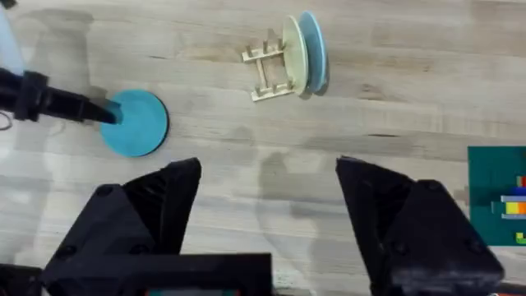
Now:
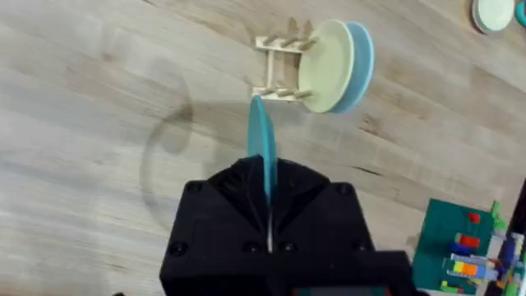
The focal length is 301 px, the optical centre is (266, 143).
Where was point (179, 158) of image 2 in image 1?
[210, 164]
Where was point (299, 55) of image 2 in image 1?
[282, 54]
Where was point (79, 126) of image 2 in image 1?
[138, 157]
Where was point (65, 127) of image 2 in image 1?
[129, 161]
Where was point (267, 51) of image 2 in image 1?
[255, 61]
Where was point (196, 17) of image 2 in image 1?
[196, 56]
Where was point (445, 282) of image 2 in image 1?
[520, 234]
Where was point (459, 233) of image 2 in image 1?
[519, 177]
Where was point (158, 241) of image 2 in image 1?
[210, 233]
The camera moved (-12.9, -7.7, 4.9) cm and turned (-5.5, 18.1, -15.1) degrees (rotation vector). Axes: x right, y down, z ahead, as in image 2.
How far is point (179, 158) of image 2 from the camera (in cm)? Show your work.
Same point in image 1: (210, 164)
Lens distortion: small
With the camera's turn undone = (210, 164) rotated by (5.5, -18.1, 15.1) degrees = (103, 105)
Disparity in x = 103 - 179 = -76 px
Pixels from centre = 103 - 266 = -163 px
Depth = (focal length * move right - pixels from centre * move ahead) / disparity = (301 * (-12.9) - (-163) * 4.9) / (-76) = (-3882.9 - (-798.7)) / (-76) = -3084.2 / (-76) = 40.6 cm
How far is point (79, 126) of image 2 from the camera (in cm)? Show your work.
Same point in image 1: (138, 157)
Lens distortion: small
With the camera's turn undone = (138, 157) rotated by (5.5, -18.1, 15.1) degrees = (8, 72)
Disparity in x = 8 - 79 = -71 px
Pixels from centre = 8 - 266 = -258 px
Depth = (focal length * move right - pixels from centre * move ahead) / disparity = (301 * (-12.9) - (-258) * 4.9) / (-71) = (-3882.9 - (-1264.2)) / (-71) = -2618.7 / (-71) = 36.9 cm
